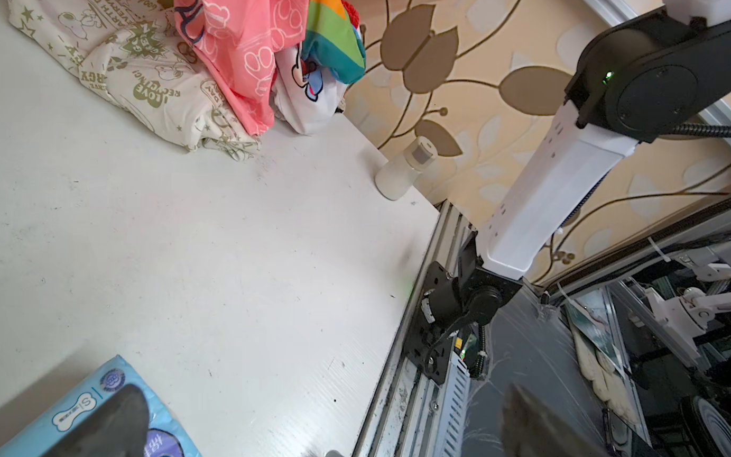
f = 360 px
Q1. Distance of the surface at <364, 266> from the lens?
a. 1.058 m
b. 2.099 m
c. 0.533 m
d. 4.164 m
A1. c. 0.533 m

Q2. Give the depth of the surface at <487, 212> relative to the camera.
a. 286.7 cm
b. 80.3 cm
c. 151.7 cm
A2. b. 80.3 cm

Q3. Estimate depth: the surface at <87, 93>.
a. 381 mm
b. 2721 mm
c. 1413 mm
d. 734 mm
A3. a. 381 mm

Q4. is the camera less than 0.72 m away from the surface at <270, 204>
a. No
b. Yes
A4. b. Yes

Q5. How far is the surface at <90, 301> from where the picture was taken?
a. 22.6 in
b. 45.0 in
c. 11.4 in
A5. c. 11.4 in

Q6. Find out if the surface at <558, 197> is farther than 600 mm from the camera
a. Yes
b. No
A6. b. No

